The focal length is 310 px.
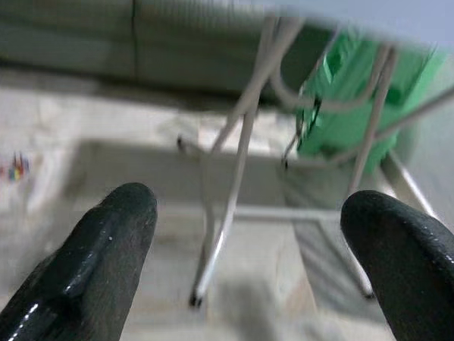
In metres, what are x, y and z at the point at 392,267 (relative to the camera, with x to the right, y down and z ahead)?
(0.040, 0.024, 0.075)

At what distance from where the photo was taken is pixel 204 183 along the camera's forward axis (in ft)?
3.257

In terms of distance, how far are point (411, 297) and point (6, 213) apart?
3.207 ft

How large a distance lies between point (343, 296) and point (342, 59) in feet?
2.395

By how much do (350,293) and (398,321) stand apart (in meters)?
0.895

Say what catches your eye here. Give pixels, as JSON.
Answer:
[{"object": "green box", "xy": [363, 107]}]

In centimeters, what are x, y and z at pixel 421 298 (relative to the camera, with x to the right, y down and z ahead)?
(4.1, 2.7, 6.5)

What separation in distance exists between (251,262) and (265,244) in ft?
0.240

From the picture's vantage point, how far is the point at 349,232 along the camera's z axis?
0.321ft

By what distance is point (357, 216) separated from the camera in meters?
0.094

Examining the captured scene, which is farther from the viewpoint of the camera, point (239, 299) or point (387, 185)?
point (387, 185)

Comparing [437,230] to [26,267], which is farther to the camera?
[26,267]

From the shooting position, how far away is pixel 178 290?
2.519 ft

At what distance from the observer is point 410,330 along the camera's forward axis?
0.225 feet

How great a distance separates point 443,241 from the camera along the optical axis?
66 millimetres

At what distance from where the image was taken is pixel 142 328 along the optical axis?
2.302 feet

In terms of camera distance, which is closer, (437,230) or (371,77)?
(437,230)

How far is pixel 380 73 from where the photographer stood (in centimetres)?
73.1
